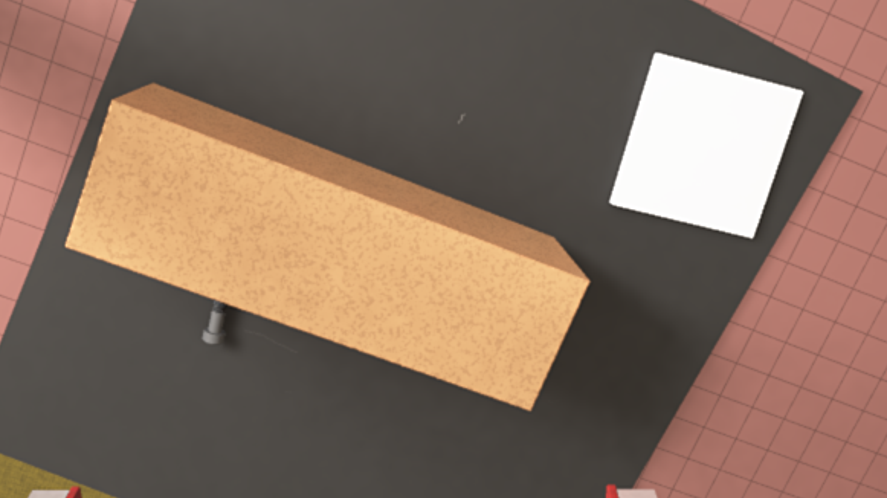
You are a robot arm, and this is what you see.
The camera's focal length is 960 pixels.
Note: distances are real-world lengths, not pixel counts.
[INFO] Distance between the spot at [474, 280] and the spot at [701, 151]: 0.173 m
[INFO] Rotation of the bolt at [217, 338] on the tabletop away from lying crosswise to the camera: 76°
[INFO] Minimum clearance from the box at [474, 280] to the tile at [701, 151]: 0.039 m
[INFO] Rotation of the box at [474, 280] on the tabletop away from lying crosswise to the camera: 22°
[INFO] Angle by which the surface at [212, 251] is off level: 0°
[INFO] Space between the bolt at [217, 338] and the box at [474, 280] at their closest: 0.018 m
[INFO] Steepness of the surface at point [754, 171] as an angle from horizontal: 0°
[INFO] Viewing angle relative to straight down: 15°
